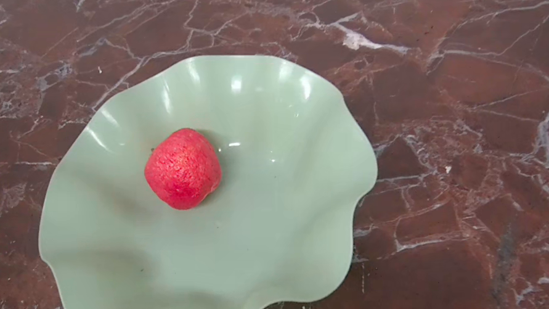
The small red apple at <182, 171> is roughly 54mm across.
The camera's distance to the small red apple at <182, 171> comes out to 306mm.
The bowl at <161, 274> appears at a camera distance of 313mm.
